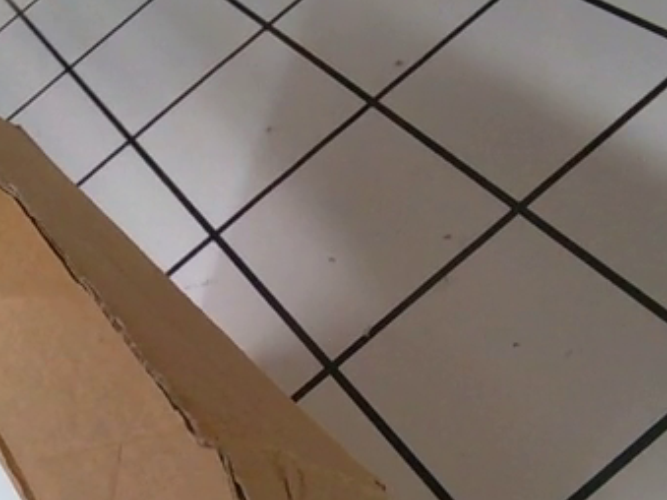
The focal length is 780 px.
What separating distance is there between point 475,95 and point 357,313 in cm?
11.9

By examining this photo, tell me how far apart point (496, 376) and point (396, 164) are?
116mm

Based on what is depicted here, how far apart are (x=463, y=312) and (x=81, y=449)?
0.19 metres

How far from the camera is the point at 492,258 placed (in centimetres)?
31.6

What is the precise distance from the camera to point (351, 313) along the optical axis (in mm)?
324

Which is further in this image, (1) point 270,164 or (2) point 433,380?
(1) point 270,164

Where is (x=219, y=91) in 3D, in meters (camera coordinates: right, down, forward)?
(-0.063, -0.087, 0.433)

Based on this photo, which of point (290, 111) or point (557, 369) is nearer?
point (557, 369)

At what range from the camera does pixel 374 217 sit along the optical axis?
34.8 cm

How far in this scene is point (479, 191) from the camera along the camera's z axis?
1.106 ft

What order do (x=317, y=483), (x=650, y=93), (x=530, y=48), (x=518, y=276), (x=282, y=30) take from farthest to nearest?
(x=282, y=30)
(x=530, y=48)
(x=650, y=93)
(x=518, y=276)
(x=317, y=483)

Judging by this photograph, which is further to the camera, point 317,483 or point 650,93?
point 650,93

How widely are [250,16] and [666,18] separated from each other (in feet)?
0.72

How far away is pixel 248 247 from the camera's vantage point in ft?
1.19

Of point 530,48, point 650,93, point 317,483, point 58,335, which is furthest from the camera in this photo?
point 530,48

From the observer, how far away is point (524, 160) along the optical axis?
1.110 ft

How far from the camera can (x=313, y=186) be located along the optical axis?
370mm

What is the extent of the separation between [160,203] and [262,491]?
0.33 meters

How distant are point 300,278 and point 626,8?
188 mm

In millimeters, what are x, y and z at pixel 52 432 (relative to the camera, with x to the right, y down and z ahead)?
(-59, 38, 156)

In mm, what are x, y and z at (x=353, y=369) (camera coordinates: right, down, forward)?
(8, 48, 309)

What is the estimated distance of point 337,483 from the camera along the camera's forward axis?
3.94 inches

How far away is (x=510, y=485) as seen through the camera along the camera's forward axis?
0.26m
